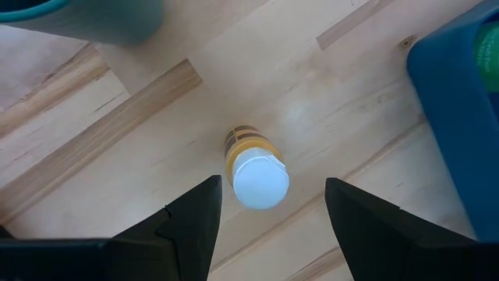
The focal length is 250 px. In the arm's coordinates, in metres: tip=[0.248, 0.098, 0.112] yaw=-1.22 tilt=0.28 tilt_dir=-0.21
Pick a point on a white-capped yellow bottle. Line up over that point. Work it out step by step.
White-capped yellow bottle: at (255, 169)
Where the gripper would land: (269, 180)
Offset right in the image ≈ -0.006 m
Offset up in the image ≈ 0.006 m
Image right, in the arm's axes = (cos(yaw), sin(yaw)) = (cos(-1.22), sin(-1.22)) = (0.344, -0.939)
Image up, in the arm's axes = (-sin(yaw), cos(yaw)) = (0.939, 0.344)
Move = offset right × image right + offset up × image up = -0.006 × (0.344, -0.939) + 0.006 × (0.939, 0.344) = (0.004, 0.008) m
Goal = tip + move = (0.248, 0.098) + (0.004, 0.008) = (0.252, 0.106) m
Length of the move = √(0.004² + 0.008²) = 0.009 m
Lined up before the move (within 0.02 m)? 0.009 < 0.02, so yes
